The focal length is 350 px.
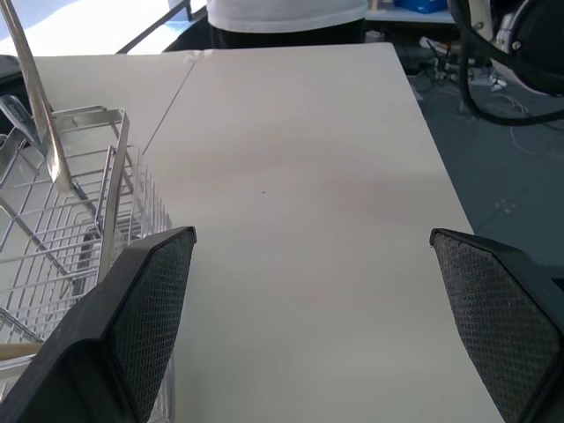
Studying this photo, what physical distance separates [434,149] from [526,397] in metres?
0.413

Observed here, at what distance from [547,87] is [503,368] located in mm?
222

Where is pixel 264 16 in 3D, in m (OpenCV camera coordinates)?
(-0.038, -0.425, 0.748)

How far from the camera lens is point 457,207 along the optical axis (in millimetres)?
358

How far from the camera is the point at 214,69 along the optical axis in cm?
65.3

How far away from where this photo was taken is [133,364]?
2.52 inches

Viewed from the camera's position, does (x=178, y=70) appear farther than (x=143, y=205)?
Yes

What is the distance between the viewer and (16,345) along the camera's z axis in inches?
6.18

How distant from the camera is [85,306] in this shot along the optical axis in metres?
0.063

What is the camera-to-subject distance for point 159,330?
0.075 metres

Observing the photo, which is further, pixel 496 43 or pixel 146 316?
pixel 496 43

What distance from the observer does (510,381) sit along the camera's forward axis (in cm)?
6.8

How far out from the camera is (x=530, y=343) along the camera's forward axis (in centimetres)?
6.3

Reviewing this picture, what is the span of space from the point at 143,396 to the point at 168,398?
0.201m

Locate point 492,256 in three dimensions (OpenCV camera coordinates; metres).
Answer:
(0.046, 0.010, 0.075)

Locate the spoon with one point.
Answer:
(40,115)

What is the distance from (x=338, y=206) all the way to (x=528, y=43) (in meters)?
0.205

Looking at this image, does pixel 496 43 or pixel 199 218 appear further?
pixel 199 218
